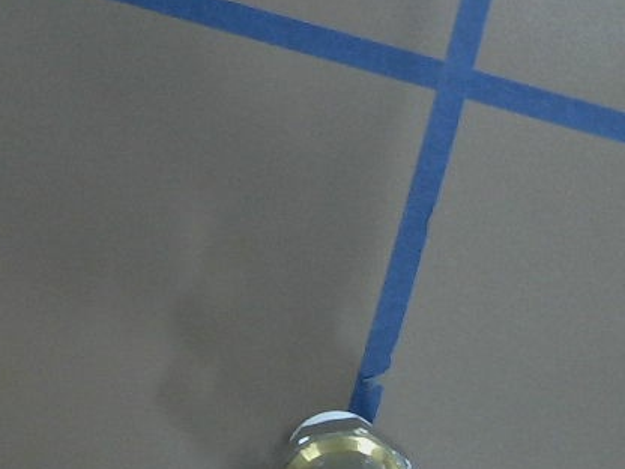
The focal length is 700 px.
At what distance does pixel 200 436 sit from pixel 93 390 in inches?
1.55

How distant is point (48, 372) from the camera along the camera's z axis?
0.770ft

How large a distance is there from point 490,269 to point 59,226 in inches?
5.72

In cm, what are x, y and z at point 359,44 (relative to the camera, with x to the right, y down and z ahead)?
(1.6, -6.3, 23.1)

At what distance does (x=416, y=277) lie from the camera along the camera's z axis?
235 millimetres

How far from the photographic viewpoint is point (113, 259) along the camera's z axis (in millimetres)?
234

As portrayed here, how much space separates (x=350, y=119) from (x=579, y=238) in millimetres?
87

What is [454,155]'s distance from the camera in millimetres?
233

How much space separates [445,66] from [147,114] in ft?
0.327

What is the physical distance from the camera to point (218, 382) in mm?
236

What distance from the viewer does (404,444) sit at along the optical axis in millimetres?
236

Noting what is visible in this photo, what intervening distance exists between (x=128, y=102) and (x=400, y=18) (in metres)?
0.094

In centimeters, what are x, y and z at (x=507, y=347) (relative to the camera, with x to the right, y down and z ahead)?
(6.6, 3.9, 23.6)

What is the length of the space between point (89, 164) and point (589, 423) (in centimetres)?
19.1

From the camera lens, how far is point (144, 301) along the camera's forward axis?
234mm

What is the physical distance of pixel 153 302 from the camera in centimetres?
23.4

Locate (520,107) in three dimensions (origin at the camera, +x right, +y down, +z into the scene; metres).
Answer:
(0.069, -0.042, 0.233)

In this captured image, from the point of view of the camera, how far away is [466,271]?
23.5cm
